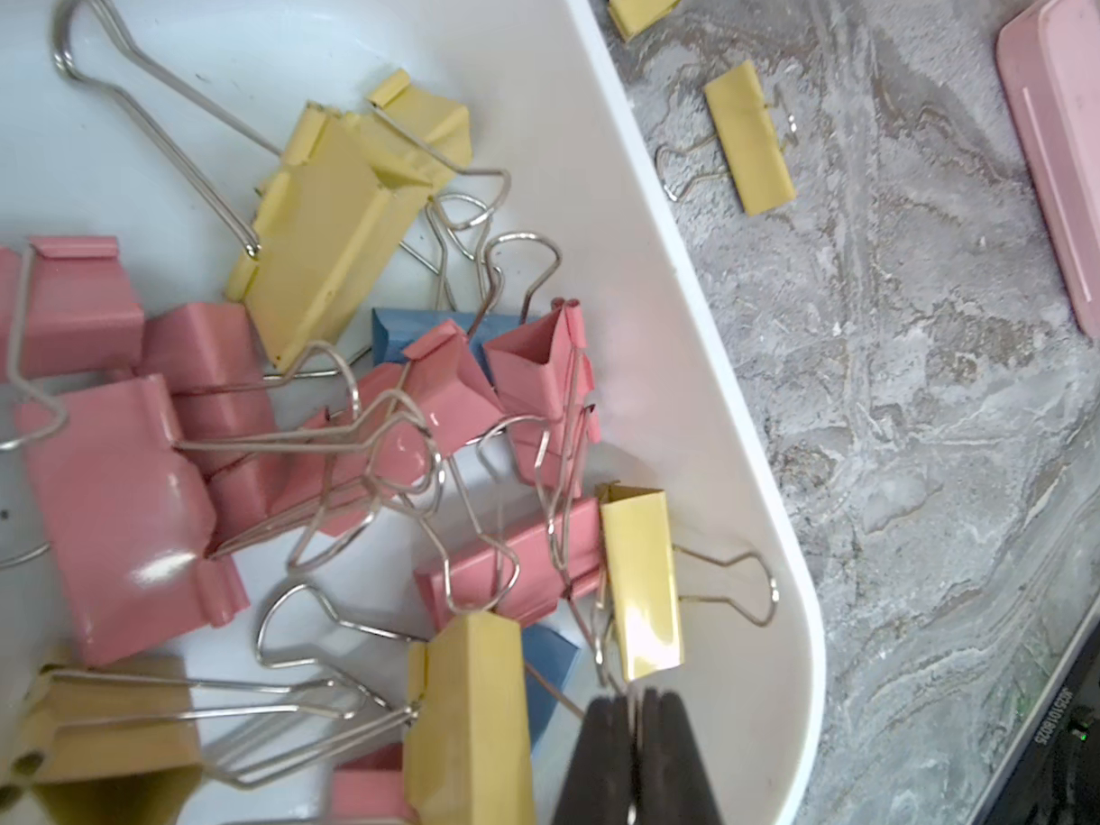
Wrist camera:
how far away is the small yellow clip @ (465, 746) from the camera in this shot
Its depth is about 133 mm.
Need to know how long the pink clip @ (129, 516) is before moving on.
It's 46 mm long.
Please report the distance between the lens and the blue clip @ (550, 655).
The blue clip @ (550, 655) sits about 178 mm away.
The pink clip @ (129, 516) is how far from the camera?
112 mm from the camera.
